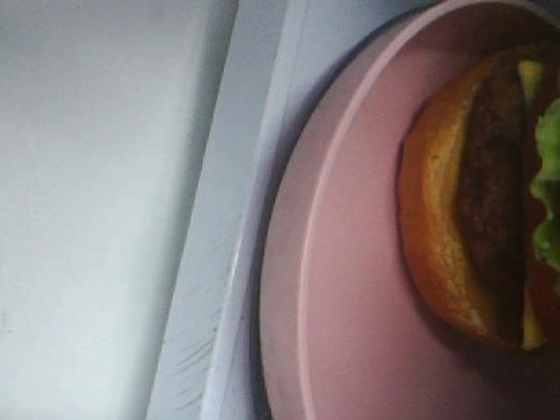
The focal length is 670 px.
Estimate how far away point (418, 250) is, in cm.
22.2
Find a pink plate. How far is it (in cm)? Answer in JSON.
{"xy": [360, 361], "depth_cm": 22.8}
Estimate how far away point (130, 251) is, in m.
0.237
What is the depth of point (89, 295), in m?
0.228
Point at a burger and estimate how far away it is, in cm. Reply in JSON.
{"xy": [510, 169], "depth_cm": 20.0}
